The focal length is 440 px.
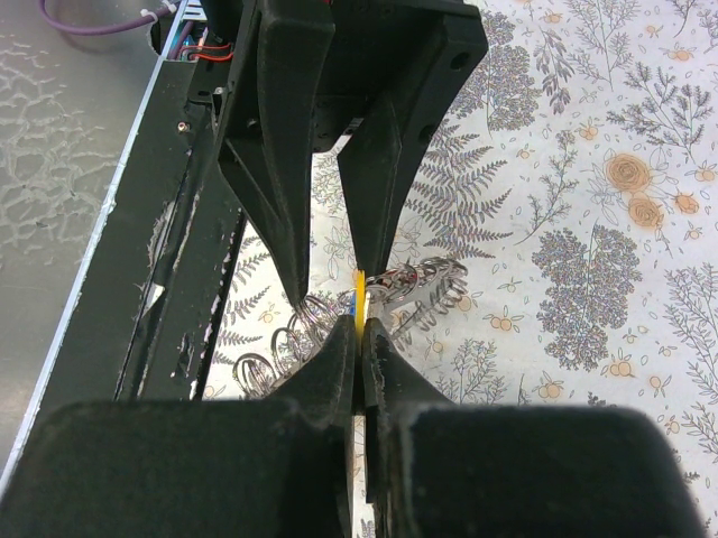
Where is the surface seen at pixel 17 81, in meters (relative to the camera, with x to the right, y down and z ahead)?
(-0.357, -0.200, 0.449)

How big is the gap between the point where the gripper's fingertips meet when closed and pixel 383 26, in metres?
0.105

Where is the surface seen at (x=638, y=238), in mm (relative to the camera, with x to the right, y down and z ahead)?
(237, -31, 374)

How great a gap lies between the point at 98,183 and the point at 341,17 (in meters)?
0.356

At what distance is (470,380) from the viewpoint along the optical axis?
340 millimetres

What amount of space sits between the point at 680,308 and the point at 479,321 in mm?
164

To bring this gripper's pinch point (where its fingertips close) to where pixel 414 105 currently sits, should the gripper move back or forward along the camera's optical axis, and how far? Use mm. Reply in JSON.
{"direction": "forward", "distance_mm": 23}

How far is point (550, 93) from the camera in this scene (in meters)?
0.426

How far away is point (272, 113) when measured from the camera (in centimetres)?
14.9

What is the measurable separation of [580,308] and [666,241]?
4.01 inches

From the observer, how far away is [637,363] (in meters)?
0.340

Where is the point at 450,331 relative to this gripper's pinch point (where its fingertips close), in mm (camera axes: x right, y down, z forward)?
(71, 27, 204)

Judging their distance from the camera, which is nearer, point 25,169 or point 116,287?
point 116,287

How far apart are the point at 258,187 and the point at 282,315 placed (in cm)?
18.9

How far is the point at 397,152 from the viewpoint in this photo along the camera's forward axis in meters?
0.185

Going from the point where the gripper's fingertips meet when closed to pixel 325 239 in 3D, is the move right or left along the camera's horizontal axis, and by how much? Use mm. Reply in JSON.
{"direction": "left", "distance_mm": 32}

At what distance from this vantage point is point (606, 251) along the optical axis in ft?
1.218

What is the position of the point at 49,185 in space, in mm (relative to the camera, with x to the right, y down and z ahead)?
(-293, -83, 407)

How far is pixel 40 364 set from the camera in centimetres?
35.2

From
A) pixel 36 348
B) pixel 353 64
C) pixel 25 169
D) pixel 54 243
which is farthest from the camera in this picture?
pixel 25 169

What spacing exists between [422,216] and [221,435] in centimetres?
36.5

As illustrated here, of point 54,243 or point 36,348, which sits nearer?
point 36,348

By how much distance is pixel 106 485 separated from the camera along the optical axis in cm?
3.1

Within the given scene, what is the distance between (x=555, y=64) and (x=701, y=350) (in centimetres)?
29.7

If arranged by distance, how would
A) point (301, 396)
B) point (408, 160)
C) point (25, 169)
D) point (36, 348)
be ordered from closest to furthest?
point (301, 396)
point (408, 160)
point (36, 348)
point (25, 169)

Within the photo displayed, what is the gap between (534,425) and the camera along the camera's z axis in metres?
0.033

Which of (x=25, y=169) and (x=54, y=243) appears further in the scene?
(x=25, y=169)
